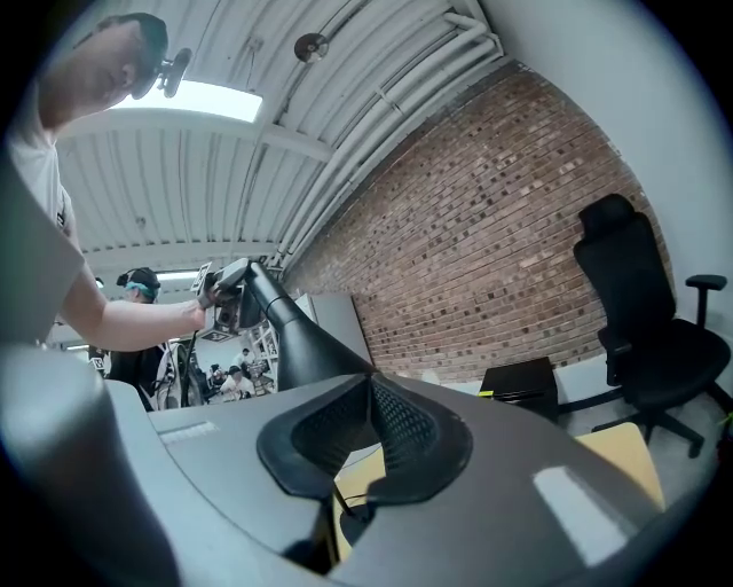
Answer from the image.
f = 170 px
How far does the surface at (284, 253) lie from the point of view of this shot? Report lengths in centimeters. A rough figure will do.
263
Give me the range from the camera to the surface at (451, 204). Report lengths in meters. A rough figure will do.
1.15
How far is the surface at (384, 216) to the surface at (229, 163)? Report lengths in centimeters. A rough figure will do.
168
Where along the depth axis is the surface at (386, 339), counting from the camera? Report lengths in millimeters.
1725
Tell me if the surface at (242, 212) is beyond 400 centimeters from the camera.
No.
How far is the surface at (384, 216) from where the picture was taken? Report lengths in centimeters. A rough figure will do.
159
